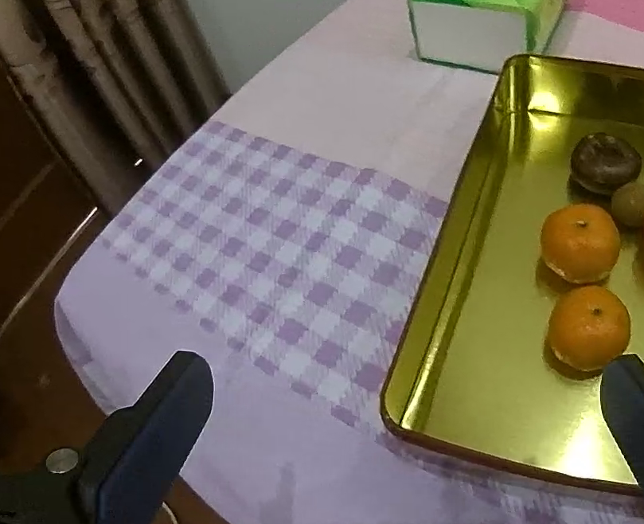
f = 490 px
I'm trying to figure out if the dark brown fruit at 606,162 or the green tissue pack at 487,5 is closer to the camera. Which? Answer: the dark brown fruit
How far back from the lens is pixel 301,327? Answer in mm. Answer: 266 millimetres
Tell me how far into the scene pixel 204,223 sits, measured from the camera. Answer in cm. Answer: 33.6 centimetres
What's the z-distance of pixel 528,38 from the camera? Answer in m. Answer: 0.297 metres
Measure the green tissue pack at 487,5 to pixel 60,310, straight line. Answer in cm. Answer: 38.5 centimetres
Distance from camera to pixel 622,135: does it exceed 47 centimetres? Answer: no
